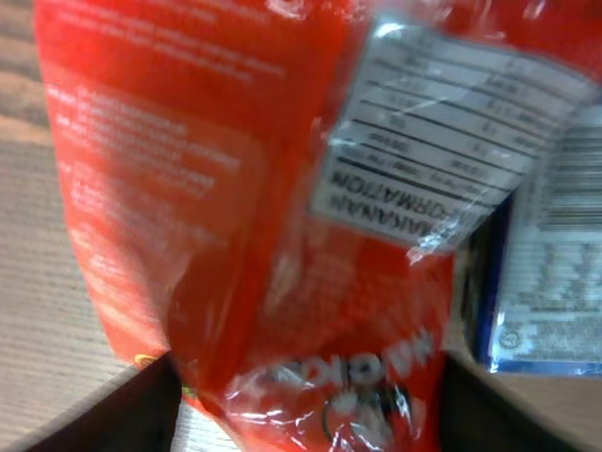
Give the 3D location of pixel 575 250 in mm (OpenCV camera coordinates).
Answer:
(68, 6, 100)

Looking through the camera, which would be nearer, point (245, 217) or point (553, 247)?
point (245, 217)

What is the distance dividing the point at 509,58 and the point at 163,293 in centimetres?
7.8

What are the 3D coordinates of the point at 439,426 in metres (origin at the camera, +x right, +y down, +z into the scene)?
(0.028, 0.040, 0.080)

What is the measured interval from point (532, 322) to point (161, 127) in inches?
4.07

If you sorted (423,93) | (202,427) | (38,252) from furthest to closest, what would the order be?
(202,427)
(38,252)
(423,93)

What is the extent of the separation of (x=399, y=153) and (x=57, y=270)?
4.96 inches

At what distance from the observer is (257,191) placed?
0.252 ft

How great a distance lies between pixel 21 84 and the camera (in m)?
0.118

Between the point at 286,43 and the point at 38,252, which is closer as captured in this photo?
the point at 286,43

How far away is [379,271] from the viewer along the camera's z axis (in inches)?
3.00

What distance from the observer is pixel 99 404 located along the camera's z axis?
0.219 ft

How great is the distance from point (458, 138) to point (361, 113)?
1.8 cm

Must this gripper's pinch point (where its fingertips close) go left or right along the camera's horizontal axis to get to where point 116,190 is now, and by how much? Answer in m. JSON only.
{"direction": "left", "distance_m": 0.037}

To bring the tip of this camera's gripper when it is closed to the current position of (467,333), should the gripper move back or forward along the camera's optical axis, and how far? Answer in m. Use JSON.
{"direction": "forward", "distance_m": 0.030}

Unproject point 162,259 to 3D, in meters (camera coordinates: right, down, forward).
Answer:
(-0.028, 0.007, 0.082)

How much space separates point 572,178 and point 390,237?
0.170ft

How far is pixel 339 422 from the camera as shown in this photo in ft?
0.246

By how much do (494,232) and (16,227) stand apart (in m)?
0.148

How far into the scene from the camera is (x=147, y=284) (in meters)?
0.085

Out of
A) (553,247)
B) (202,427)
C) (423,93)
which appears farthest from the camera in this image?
(202,427)

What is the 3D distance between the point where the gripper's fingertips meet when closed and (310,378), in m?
0.020

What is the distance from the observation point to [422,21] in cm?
6.9

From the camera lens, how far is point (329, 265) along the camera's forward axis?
7.5cm

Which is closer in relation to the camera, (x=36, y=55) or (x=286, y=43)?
(x=286, y=43)

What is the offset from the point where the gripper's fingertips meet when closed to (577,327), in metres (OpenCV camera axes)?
(0.074, -0.007, 0.012)

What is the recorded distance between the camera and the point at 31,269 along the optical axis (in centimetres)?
14.1
